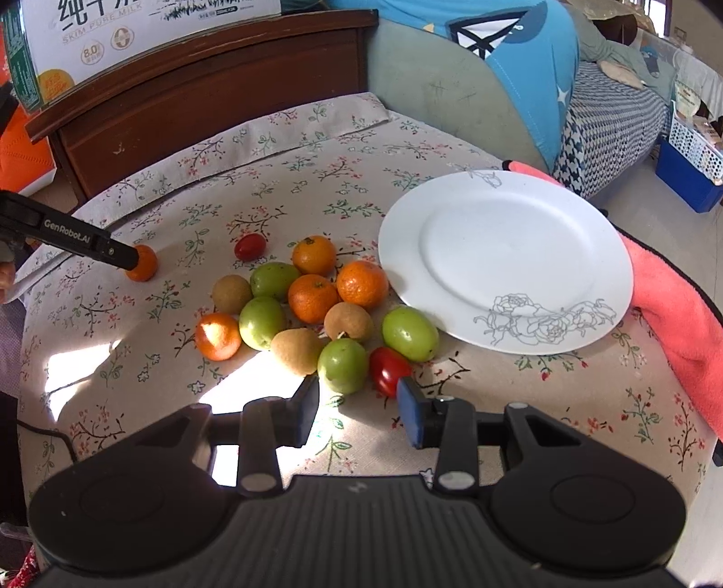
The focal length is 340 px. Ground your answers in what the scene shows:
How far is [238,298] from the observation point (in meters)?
0.212

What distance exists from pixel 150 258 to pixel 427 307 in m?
0.231

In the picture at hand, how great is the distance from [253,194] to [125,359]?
204mm

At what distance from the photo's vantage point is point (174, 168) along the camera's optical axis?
0.335 meters

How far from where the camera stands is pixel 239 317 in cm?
20.0

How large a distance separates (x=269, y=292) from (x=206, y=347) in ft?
0.177

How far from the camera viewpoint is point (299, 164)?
14.35 inches

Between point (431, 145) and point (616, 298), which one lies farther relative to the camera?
point (431, 145)

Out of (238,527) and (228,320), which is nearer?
(238,527)

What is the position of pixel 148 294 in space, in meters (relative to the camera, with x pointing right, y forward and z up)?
(-0.176, 0.245, 0.008)

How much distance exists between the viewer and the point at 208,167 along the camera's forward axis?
35.7cm

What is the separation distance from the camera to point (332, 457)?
0.537ft

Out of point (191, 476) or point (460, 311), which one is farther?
point (460, 311)

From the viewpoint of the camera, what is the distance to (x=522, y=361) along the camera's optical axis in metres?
0.194

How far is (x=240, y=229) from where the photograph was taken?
0.288 m

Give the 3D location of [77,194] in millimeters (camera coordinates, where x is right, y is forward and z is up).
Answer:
(-350, 294, 137)

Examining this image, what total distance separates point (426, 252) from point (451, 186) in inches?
3.63
